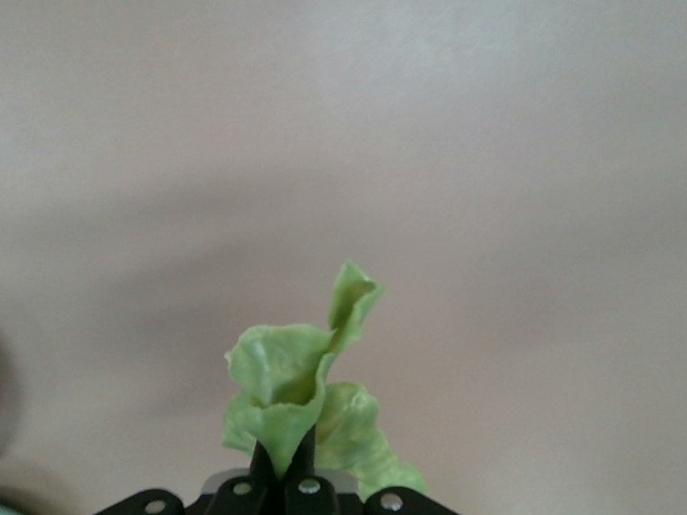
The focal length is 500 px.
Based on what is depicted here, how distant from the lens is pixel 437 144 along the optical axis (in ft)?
1.190

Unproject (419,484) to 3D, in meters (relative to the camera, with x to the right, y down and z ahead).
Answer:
(0.026, 0.078, 0.169)

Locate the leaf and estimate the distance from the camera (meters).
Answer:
[294, 396], 0.143 meters

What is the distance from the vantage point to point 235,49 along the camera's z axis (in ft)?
1.102

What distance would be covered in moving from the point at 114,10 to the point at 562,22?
303 millimetres

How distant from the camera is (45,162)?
0.350 metres

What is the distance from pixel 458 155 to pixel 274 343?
0.265m

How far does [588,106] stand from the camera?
1.191ft

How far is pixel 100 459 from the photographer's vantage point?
1.408 feet

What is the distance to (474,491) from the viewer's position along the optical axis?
463mm

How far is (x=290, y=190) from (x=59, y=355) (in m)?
0.238

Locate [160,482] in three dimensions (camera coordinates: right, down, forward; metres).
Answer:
(-0.166, 0.205, 0.439)

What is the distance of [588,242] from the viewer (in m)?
0.396

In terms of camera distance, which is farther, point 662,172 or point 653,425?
point 653,425

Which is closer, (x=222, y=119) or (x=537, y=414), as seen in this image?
(x=222, y=119)

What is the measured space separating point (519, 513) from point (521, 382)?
143mm

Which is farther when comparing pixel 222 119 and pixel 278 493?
pixel 222 119

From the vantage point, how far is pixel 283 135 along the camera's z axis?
0.355 meters
